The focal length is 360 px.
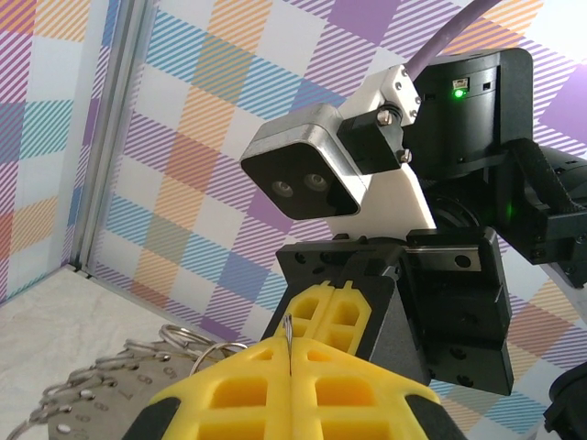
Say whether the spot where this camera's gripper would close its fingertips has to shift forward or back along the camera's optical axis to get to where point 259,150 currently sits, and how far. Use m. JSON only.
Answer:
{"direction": "forward", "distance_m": 0.048}

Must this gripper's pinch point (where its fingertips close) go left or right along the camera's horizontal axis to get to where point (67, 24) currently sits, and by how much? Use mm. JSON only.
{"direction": "left", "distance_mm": 304}

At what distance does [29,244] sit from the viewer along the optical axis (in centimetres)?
62.0

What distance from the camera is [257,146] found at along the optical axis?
143 mm

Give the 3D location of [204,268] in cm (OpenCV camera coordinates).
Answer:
(-17.2, 9.7, 74.5)

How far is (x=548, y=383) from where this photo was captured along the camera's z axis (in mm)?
693

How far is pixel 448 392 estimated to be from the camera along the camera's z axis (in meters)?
0.733

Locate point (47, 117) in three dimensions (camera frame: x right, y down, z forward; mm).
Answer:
(-359, -154, 530)

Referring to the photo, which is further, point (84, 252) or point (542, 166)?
point (84, 252)

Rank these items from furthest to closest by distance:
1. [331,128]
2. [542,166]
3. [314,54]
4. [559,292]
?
[559,292], [314,54], [542,166], [331,128]

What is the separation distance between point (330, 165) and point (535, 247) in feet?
0.473

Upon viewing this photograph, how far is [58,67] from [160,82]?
15.9 cm

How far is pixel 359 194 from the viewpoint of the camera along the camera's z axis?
14.1 cm

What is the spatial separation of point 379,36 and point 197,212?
440mm

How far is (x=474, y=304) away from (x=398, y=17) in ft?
1.690

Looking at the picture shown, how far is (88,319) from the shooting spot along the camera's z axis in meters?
0.637

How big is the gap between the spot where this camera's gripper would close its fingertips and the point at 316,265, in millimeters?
83

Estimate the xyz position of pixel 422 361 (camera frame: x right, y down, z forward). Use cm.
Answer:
(5.5, 5.7, 14.6)

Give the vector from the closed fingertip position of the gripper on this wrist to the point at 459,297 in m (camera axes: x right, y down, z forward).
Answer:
(0.068, -0.005, 0.050)

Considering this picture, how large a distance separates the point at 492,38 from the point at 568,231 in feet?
1.447

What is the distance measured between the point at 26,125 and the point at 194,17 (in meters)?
0.302

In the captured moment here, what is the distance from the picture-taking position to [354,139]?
131mm

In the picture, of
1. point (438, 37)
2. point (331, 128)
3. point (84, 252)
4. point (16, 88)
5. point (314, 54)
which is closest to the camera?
point (331, 128)

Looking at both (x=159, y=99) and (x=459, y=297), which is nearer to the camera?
(x=459, y=297)

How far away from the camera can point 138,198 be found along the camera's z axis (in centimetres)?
71.8

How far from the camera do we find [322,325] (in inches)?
5.28
